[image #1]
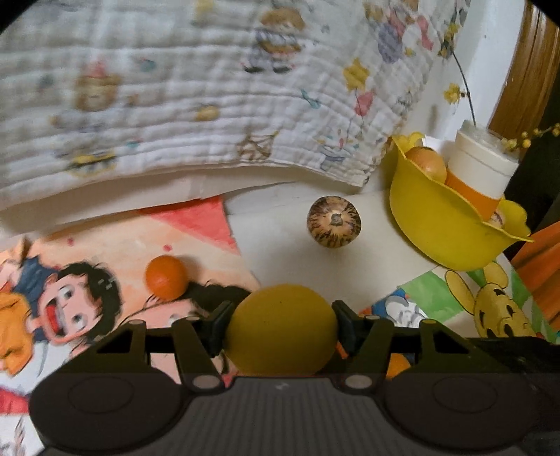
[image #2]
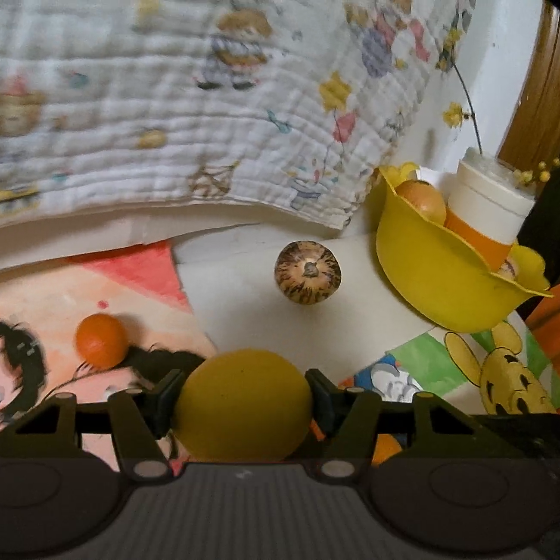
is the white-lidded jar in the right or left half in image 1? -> right
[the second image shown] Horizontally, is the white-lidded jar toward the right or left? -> right
